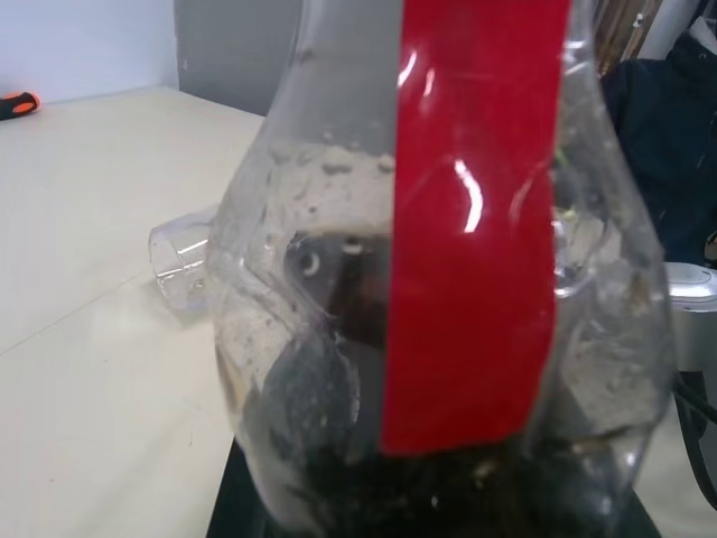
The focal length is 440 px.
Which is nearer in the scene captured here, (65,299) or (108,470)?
(108,470)

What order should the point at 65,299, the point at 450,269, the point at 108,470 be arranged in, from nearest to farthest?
1. the point at 450,269
2. the point at 108,470
3. the point at 65,299

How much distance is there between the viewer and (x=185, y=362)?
28.2 centimetres

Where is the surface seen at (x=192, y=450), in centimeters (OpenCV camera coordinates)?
(-8.7, 9.3, 23.3)

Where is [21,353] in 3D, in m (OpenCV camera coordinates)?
(-0.207, 0.050, 0.271)

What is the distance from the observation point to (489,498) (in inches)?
2.58

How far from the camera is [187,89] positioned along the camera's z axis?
0.88 m

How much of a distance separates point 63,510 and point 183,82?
86.9 centimetres

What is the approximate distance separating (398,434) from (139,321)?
0.29 metres

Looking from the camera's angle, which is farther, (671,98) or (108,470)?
(671,98)

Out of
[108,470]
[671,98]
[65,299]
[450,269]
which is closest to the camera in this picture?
[450,269]

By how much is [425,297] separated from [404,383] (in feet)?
0.05

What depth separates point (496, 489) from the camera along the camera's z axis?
65mm

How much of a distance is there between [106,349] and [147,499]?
0.374 feet

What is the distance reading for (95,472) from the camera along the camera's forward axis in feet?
0.71

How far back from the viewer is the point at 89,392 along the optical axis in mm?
254

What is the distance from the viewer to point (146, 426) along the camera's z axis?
240mm

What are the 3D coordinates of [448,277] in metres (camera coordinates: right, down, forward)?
(0.016, 0.001, 0.078)

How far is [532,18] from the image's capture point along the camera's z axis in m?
0.07

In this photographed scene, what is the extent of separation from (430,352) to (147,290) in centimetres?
30.9

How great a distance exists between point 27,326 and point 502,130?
32.8 centimetres

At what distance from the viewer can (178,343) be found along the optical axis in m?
0.29
